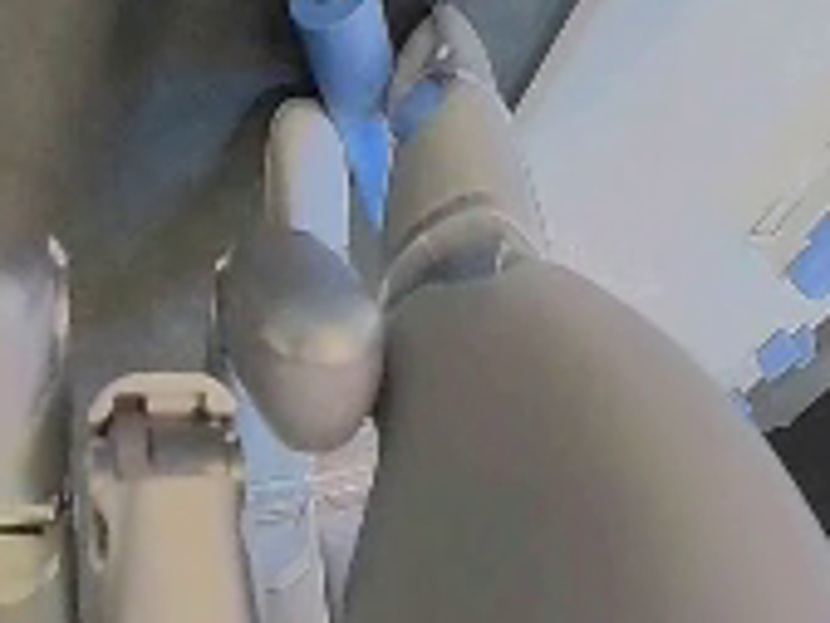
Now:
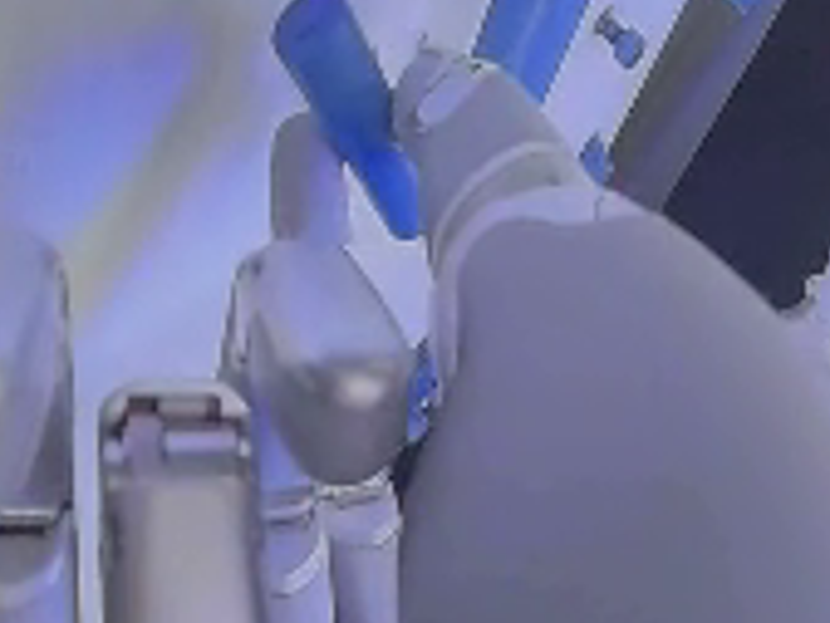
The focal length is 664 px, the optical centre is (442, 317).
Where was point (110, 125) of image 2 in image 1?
[659, 155]
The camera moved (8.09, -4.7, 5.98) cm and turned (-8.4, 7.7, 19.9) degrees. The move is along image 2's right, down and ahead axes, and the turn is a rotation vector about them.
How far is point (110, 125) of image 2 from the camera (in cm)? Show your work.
In image 1: (659, 155)
Lens distortion: too large to triangulate
Depth by eye ~ 11.7 cm
